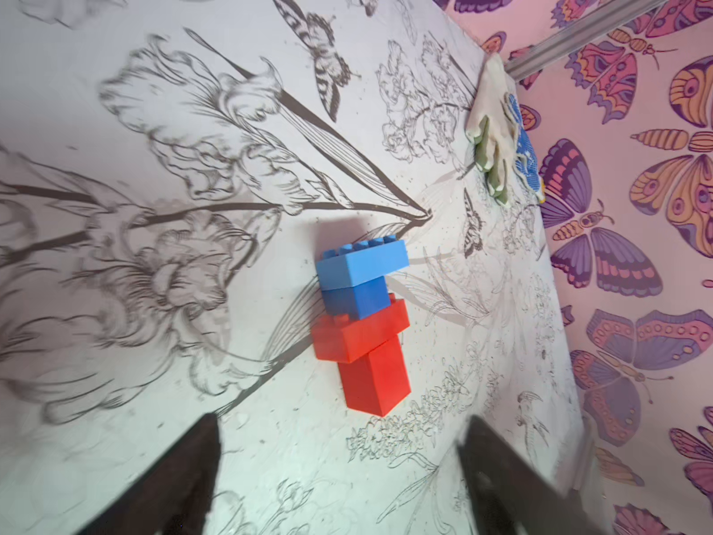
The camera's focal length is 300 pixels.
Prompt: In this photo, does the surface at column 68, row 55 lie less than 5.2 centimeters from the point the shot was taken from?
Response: no

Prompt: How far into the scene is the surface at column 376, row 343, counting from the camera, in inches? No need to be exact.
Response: approx. 8 inches

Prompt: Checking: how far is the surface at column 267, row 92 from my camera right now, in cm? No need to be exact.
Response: approx. 19 centimeters

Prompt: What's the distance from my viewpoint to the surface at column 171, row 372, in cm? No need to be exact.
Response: approx. 14 centimeters

